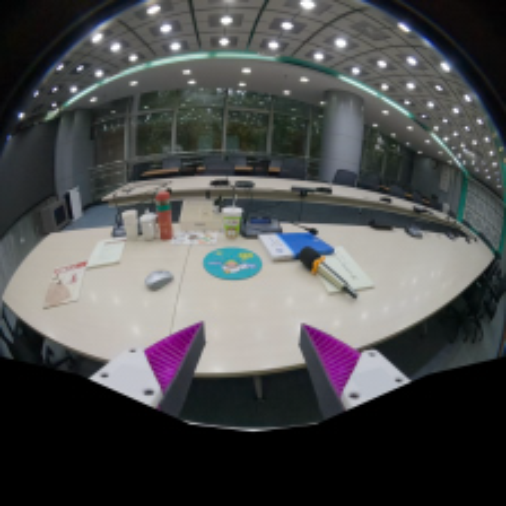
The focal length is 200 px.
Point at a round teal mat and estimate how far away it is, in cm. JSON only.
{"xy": [233, 265], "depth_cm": 71.9}
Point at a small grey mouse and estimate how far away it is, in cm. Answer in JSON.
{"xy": [159, 281], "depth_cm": 56.6}
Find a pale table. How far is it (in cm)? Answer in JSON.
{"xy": [249, 317], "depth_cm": 50.7}
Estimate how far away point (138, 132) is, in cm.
394.2
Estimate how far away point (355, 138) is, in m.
3.400
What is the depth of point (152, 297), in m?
0.535
